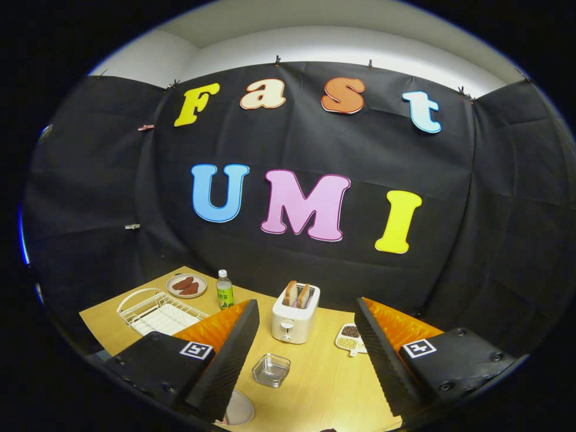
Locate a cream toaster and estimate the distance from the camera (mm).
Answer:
[295, 318], 492 mm

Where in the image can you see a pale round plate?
(239, 410)

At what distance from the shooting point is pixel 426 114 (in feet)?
2.114

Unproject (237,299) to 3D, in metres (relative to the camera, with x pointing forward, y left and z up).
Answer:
(0.766, 0.228, -0.411)

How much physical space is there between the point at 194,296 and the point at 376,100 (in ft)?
4.233

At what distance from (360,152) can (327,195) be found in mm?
256

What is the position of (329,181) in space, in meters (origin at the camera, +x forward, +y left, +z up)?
(0.781, -0.165, 0.163)

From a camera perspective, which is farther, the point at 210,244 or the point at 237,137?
the point at 210,244

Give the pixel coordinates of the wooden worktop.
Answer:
[329, 378]

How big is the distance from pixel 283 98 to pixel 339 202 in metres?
0.628

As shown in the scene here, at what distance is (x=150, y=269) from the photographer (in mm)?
969

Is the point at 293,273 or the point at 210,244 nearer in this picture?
the point at 293,273

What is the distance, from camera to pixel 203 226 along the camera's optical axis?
94.4 centimetres

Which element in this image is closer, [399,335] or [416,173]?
[399,335]

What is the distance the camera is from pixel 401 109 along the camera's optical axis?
0.669m

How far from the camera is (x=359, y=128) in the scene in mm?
729

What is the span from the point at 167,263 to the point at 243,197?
76.0cm

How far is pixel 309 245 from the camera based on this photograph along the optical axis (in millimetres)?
839

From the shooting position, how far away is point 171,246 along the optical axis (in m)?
1.045

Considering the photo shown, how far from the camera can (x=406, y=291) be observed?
78.3 centimetres
